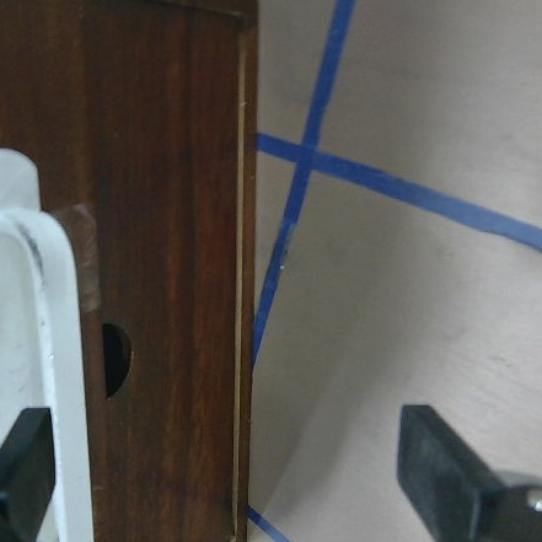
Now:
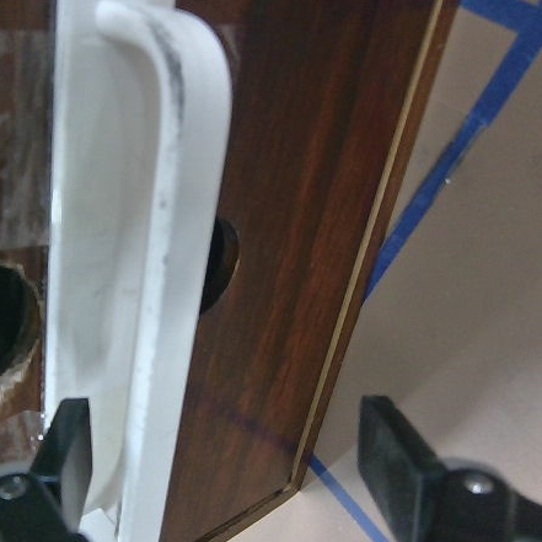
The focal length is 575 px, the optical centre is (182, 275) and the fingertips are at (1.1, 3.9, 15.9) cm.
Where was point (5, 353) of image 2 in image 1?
out of view
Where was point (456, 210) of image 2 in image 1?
[292, 287]
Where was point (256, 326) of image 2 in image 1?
[161, 399]
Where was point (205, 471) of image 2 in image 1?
[148, 529]
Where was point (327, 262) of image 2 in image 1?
[210, 341]
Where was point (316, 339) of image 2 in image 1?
[219, 403]
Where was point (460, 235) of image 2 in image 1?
[300, 304]
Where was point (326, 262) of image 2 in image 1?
[209, 341]
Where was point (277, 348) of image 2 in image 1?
[185, 415]
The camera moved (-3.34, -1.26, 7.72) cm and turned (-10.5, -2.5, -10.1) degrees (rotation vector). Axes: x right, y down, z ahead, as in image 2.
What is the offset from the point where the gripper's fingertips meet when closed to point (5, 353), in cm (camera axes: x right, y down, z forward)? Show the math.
In image 1: out of view, so can't triangulate
Estimated depth ≈ 15.5 cm
Right of the camera = (x - centre x) * depth / focal length = (5 - 182) * 15.5 / 575 = -4.8 cm
Down from the camera = (y - centre y) * depth / focal length = (353 - 275) * 15.5 / 575 = 2.1 cm
Offset = (right, down, depth) - fingertips = (-4.8, 2.1, 15.5) - (1.1, 3.9, 15.9) = (-5.9, -1.8, -0.4) cm
Would the fingertips close on that exact spot? no
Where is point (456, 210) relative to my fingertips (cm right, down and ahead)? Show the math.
In image 1: (292, 287)
Lens distortion: small
With the camera's turn undone = (292, 287) rotated by (10.5, 2.5, 10.1) degrees = (325, 203)
Shift in x = 325 - 456 = -131 px
Pixels from centre = 325 - 182 = 143 px
Depth = (focal length * move right - pixels from centre * move ahead) / shift = (575 * (-3.34) - 143 * 7.72) / (-131) = (-1920.5 - 1103.96) / (-131) = -3024.46 / (-131) = 23.1 cm
Right of the camera = (x - centre x) * depth / focal length = (456 - 182) * 23.1 / 575 = 11.0 cm
Down from the camera = (y - centre y) * depth / focal length = (210 - 275) * 23.1 / 575 = -2.6 cm
Offset = (right, down, depth) - fingertips = (11.0, -2.6, 23.1) - (1.1, 3.9, 15.9) = (9.9, -6.5, 7.2) cm
Would the fingertips close on that exact spot? no
